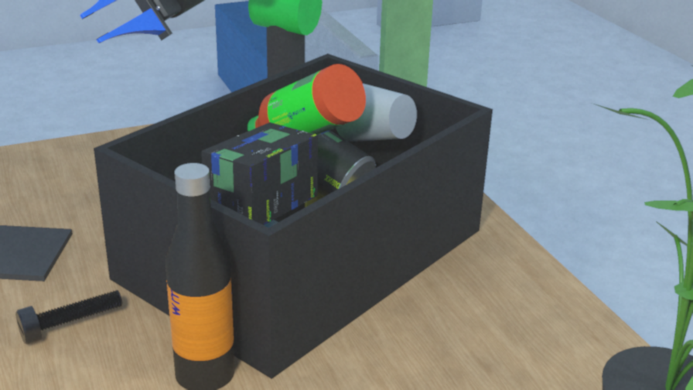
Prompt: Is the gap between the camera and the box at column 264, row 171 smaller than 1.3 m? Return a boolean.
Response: True

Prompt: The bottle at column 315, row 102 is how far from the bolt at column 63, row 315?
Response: 0.351 m

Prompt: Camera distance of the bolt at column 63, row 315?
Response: 0.987 m

